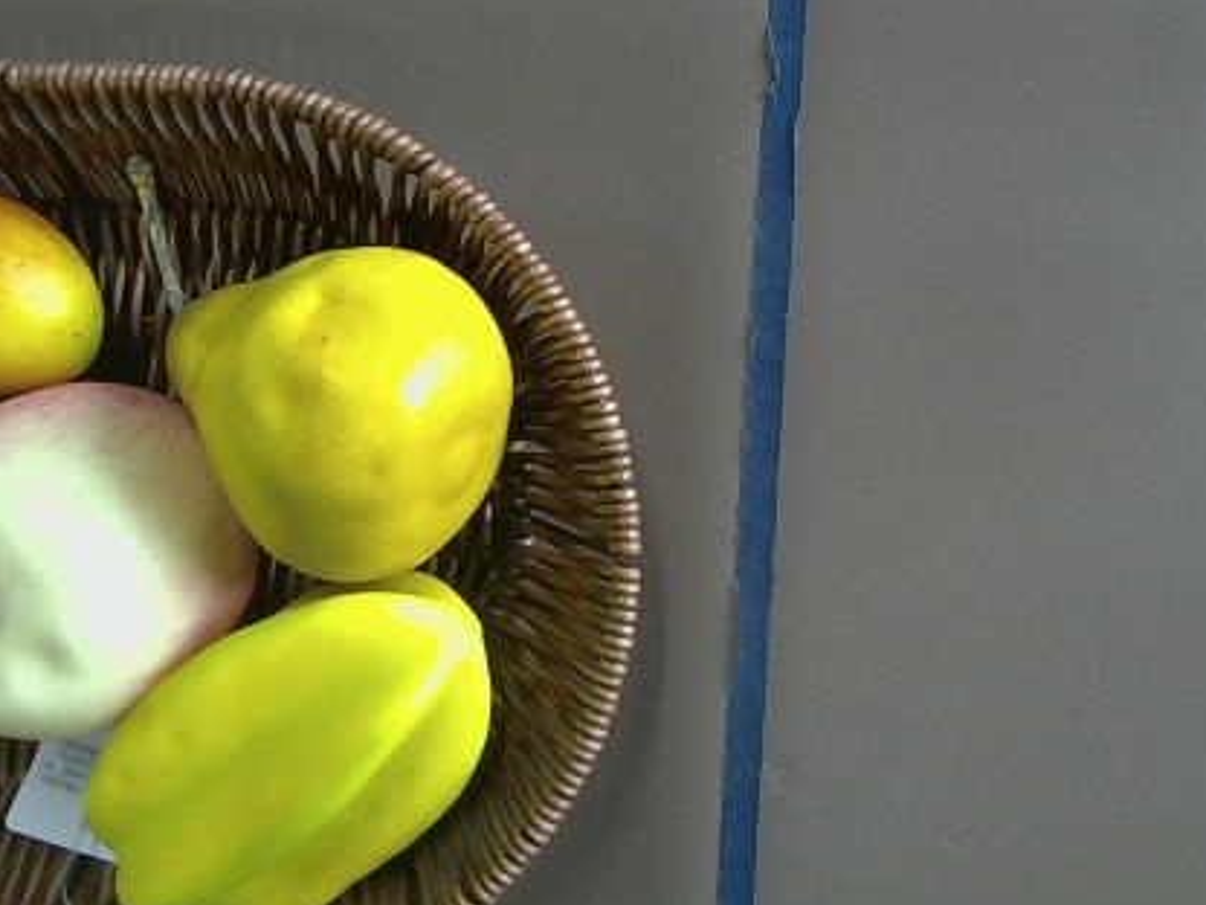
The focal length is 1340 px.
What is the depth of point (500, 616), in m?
0.35
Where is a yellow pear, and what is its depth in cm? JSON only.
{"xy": [346, 407], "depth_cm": 28.1}
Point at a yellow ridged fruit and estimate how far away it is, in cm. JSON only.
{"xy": [297, 755], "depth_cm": 29.4}
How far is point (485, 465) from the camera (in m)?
0.31
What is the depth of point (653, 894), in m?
0.36
